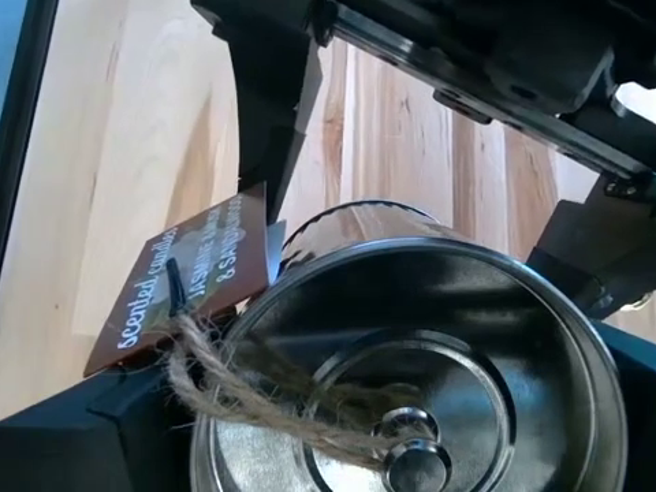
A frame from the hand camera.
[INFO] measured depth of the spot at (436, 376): 87 mm
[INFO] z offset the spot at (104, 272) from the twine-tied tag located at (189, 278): 209 mm
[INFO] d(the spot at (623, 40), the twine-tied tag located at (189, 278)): 115 mm
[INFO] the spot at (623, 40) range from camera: 98 mm
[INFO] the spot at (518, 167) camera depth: 349 mm
